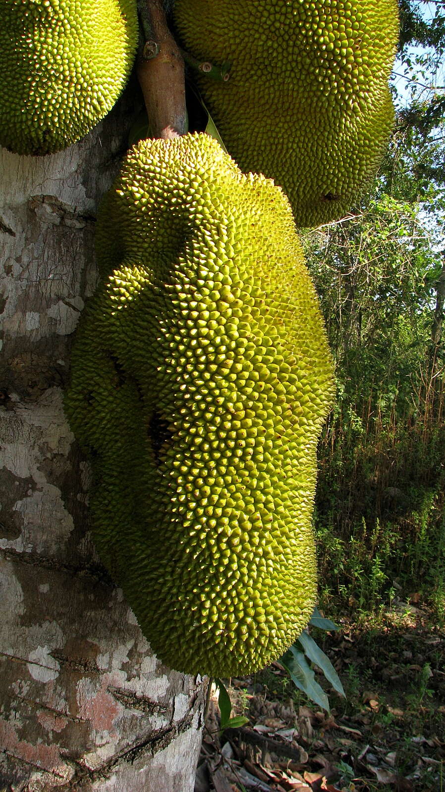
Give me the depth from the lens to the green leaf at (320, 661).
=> 90.9 centimeters, roughly.
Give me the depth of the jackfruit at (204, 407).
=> 65.4 centimeters, roughly.
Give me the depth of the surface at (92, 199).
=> 78.1 centimeters, roughly.
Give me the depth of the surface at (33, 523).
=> 74.2 centimeters, roughly.
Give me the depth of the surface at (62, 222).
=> 76.7 centimeters, roughly.
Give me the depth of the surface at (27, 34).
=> 68.7 centimeters, roughly.
